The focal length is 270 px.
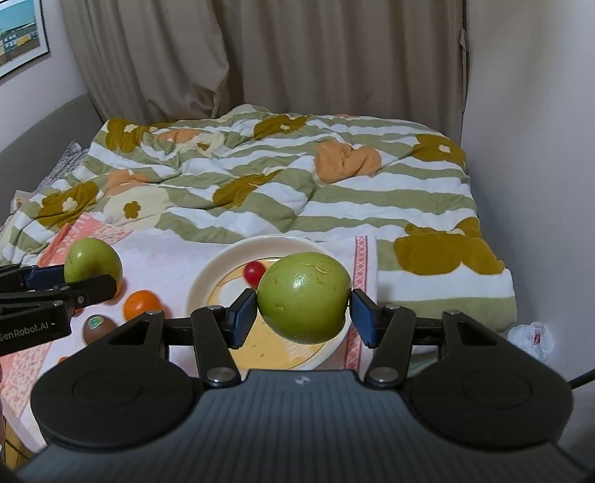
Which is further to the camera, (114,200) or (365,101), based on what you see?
(365,101)

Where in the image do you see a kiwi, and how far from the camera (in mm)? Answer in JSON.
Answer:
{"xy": [96, 326], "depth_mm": 276}

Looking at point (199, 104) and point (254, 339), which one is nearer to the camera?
point (254, 339)

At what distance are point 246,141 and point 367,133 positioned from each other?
49.1cm

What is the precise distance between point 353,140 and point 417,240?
60.3 centimetres

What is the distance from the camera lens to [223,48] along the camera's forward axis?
1043 mm

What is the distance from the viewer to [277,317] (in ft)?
0.415

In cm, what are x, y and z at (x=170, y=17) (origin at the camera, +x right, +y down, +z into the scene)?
(-62.7, -101.5, 93.5)

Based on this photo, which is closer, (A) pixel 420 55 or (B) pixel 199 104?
(A) pixel 420 55

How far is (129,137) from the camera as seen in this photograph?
1.017 m

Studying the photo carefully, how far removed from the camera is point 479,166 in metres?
0.909

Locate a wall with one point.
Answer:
[539,148]

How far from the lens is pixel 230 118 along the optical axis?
1.205 meters

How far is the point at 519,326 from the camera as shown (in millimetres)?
493

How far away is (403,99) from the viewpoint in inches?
47.38

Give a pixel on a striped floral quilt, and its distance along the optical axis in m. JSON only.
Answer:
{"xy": [297, 185], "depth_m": 0.777}

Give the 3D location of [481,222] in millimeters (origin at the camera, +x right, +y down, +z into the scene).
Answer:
(694, -24, 909)

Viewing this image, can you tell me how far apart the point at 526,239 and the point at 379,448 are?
2.743ft

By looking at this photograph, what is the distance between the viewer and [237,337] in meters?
0.100
